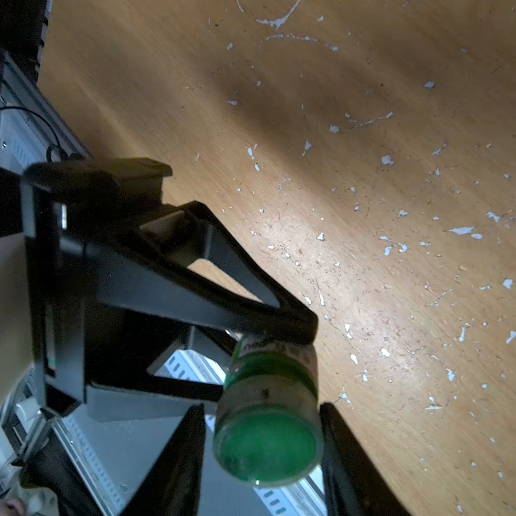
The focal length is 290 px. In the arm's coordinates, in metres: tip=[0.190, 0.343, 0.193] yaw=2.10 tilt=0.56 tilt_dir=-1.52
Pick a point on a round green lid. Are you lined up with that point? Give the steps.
Round green lid: at (268, 448)
Going straight down, the gripper lands at: (254, 420)
Gap right in the picture ≈ 0.012 m
Gap up in the picture ≈ 0.006 m (measured in the arm's xy plane; from this camera angle, the point appears below the landing spot)
Picture right, in the arm's axes = (cos(yaw), sin(yaw)) = (cos(2.10), sin(2.10)) = (-0.505, 0.863)
Picture up, in the arm's axes = (-sin(yaw), cos(yaw)) = (-0.863, -0.505)
Move = gap right × picture right + gap up × picture up = 0.012 × (-0.505, 0.863) + 0.006 × (-0.863, -0.505) = (-0.011, 0.007) m
Target = tip + move = (0.190, 0.343) + (-0.011, 0.007) = (0.179, 0.350) m
Distance to move = √((-0.011)² + 0.007²) = 0.013 m
Lined up (within 0.02 m)? 0.013 < 0.02, so yes
